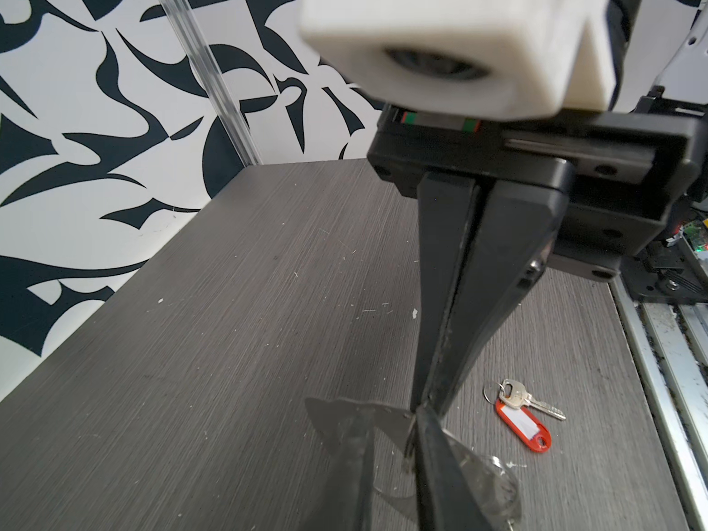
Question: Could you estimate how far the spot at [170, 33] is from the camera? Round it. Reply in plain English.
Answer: The camera is separated from the spot at [170, 33] by 0.65 m.

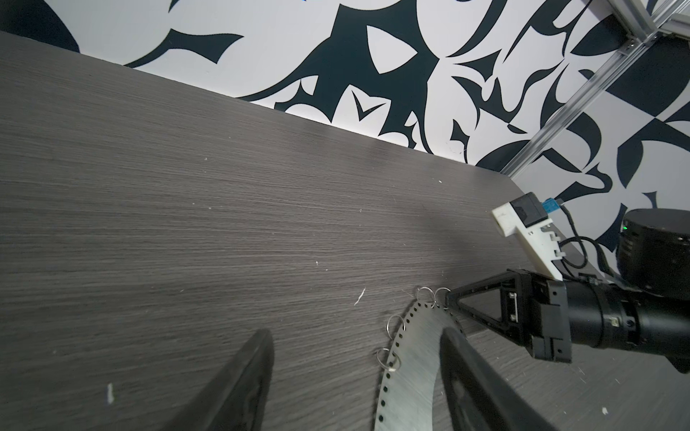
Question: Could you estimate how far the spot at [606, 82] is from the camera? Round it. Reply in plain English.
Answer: The camera is separated from the spot at [606, 82] by 0.64 m.

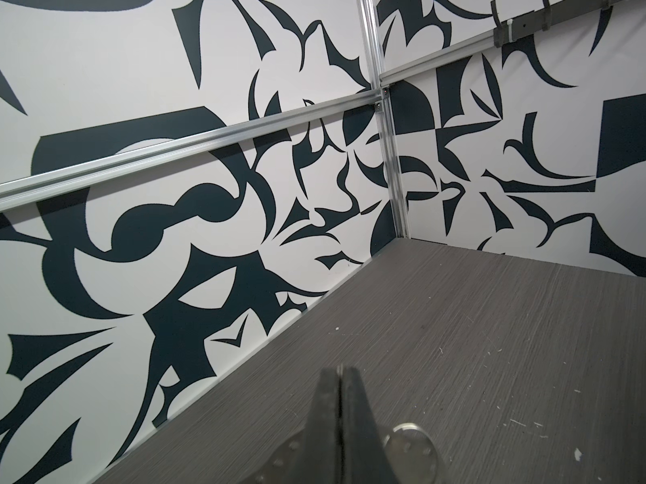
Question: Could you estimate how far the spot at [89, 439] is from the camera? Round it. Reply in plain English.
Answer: The camera is separated from the spot at [89, 439] by 0.45 m.

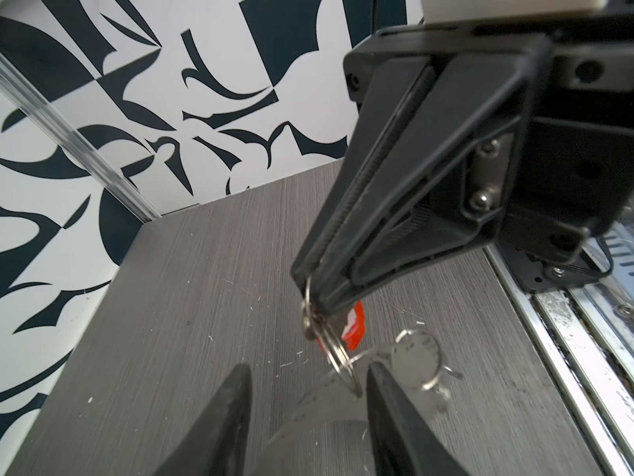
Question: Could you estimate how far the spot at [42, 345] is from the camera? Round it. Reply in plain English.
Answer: The camera is separated from the spot at [42, 345] by 0.46 m.

